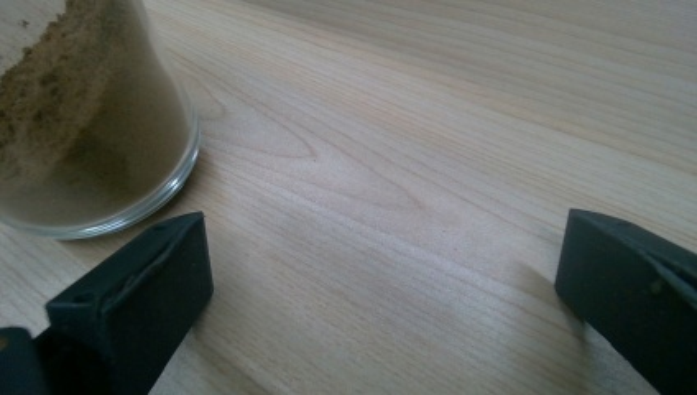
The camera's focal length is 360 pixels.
What's the camera depth reading for the spot at (x=257, y=147)? I need it in centimetres. A rough figure will do.
15 cm
Which is more close to camera, the spot at (x=68, y=311) or the spot at (x=257, y=61)?
The spot at (x=68, y=311)
What depth would a depth sensor at the camera report for the spot at (x=424, y=124)? I need it in centimetres. A rough figure will do.
16 cm
